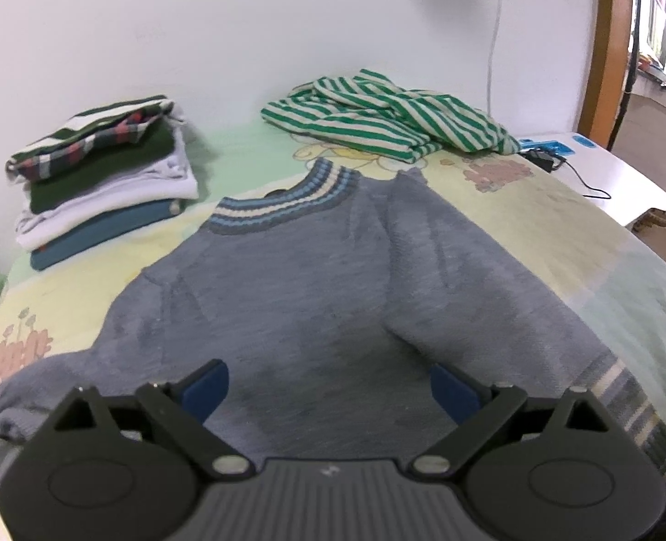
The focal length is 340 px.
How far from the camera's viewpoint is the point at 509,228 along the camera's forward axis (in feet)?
1.083

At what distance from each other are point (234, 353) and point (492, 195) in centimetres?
33.7

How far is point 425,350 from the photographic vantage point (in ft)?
0.705

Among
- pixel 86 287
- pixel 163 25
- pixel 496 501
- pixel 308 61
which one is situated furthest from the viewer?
pixel 308 61

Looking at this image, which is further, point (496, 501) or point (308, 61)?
point (308, 61)

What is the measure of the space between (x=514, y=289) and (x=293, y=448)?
0.184 m

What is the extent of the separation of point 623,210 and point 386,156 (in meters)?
0.654

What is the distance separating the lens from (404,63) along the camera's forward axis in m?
0.626

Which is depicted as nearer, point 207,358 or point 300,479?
point 300,479

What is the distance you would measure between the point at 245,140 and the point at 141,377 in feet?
1.423

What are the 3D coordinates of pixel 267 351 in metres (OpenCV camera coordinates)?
(-0.044, 0.055, 0.225)

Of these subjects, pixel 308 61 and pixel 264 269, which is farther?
pixel 308 61

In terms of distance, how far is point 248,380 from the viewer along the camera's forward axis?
209mm

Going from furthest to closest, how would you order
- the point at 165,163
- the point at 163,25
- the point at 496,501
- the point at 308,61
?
1. the point at 308,61
2. the point at 163,25
3. the point at 165,163
4. the point at 496,501

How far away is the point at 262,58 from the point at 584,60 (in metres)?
1.200

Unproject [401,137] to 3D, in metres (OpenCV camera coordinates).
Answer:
(0.094, -0.183, 0.439)

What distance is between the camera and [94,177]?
302 millimetres

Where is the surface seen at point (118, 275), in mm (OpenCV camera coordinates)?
(-220, 3, 303)

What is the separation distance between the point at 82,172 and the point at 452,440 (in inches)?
15.76

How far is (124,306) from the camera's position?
254 millimetres

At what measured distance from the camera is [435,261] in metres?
0.256

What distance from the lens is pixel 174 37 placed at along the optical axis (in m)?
0.410

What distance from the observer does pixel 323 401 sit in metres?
0.197
